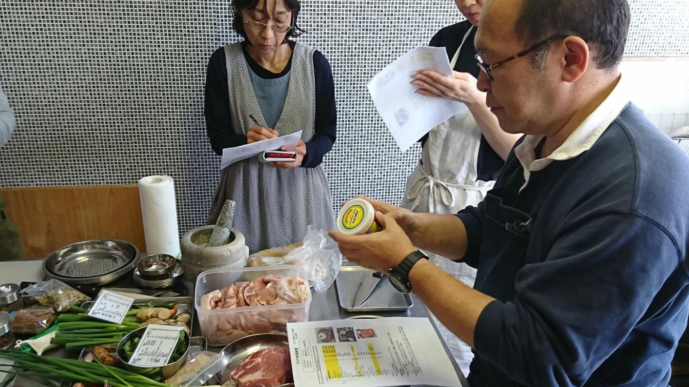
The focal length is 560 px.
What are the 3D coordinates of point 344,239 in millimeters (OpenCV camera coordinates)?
(0, 109, 1325)

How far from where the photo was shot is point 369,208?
137cm

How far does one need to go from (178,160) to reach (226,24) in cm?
74

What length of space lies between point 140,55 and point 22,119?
674mm

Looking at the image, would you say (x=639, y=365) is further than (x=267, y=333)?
No

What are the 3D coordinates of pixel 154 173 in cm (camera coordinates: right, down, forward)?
(-102, -11, 297)

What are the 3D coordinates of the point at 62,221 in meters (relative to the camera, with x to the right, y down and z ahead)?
(-1.52, 0.15, 2.96)

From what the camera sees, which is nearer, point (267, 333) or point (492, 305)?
point (492, 305)

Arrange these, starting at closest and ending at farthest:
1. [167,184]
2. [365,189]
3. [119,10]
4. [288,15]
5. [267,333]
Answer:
[267,333] < [167,184] < [288,15] < [119,10] < [365,189]

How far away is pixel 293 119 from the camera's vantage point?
2.39 metres

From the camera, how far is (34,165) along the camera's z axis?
2833 mm

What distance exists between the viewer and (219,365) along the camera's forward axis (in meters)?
1.31

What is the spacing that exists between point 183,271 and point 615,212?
3.97 feet

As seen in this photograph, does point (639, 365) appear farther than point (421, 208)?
No

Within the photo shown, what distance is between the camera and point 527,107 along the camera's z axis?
3.68 ft

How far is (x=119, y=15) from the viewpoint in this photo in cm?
268

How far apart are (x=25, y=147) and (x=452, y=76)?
7.14 feet

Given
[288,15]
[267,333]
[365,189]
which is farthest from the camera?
[365,189]

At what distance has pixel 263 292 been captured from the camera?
4.89ft

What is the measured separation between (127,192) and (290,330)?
1.91 m

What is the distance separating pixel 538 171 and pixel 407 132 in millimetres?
829

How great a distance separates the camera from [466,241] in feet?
4.94

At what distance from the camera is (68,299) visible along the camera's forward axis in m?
1.51
